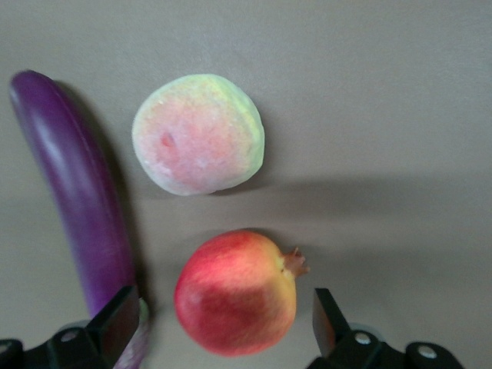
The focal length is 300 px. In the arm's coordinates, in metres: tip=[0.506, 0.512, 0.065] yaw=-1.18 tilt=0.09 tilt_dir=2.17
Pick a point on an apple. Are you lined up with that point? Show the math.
Apple: pixel (237, 292)
Where the gripper would land: (228, 292)
Offset right in the image ≈ 0.005 m
Offset up in the image ≈ 0.000 m
Image right, in the arm's axes = (cos(yaw), sin(yaw)) = (cos(-1.18), sin(-1.18)) = (0.381, -0.925)
Image up, in the arm's axes = (-sin(yaw), cos(yaw)) = (0.925, 0.381)
Move = offset right · image right + offset up · image up = 0.005 · (0.381, -0.925) + 0.000 · (0.925, 0.381) = (0.002, -0.005) m
New position = tip + move = (0.506, 0.512) + (0.002, -0.005) = (0.508, 0.507) m
Distance to move = √(0.002² + (-0.005)²) = 0.005 m
Lined up (within 0.02 m)? 0.005 < 0.02, so yes
